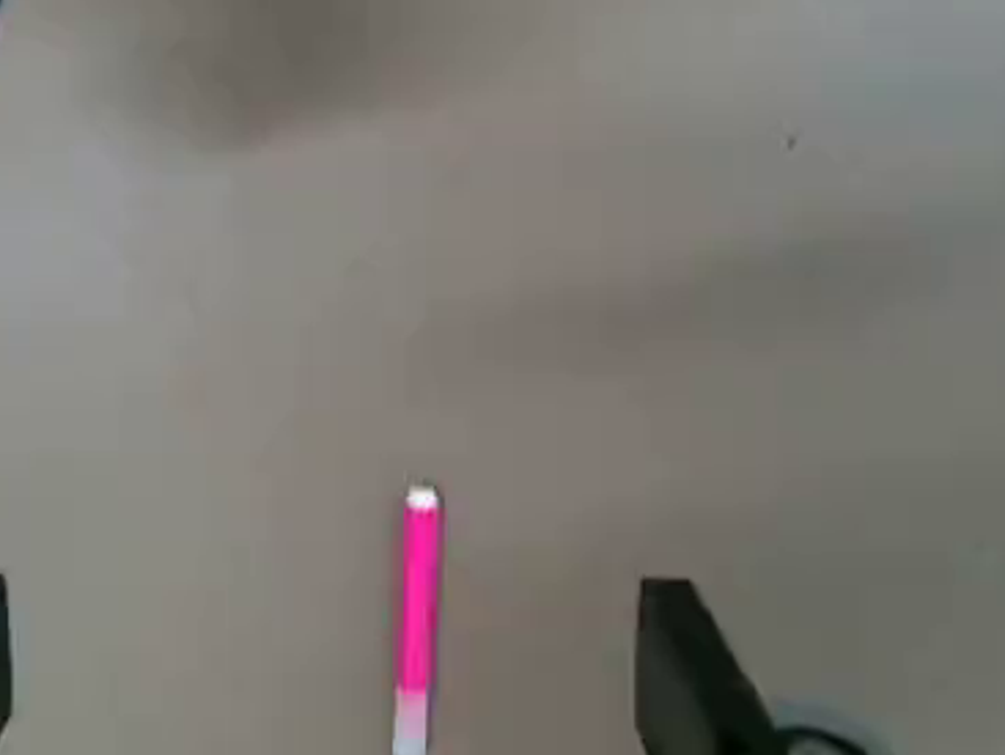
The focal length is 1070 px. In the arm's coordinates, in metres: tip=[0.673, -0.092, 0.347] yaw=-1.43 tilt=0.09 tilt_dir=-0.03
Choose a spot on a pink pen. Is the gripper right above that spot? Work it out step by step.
Pink pen: at (418, 630)
Spot straight below the gripper: (370, 330)
Gap right in the picture: about 0.022 m
Gap up in the picture: about -0.141 m
Picture right, in the arm's axes = (cos(yaw), sin(yaw)) = (cos(-1.43), sin(-1.43)) = (0.140, -0.990)
Picture up, in the arm's axes = (-sin(yaw), cos(yaw)) = (0.990, 0.140)
Move = gap right * picture right + gap up * picture up = 0.022 * (0.140, -0.990) + (-0.141) * (0.990, 0.140) = (-0.137, -0.042) m
New position = tip + move = (0.673, -0.092) + (-0.137, -0.042) = (0.536, -0.134) m
Distance to move = sqrt((-0.137)^2 + (-0.042)^2) = 0.143 m
Lined up (within 0.02 m)? 0.143 >= 0.02, so no
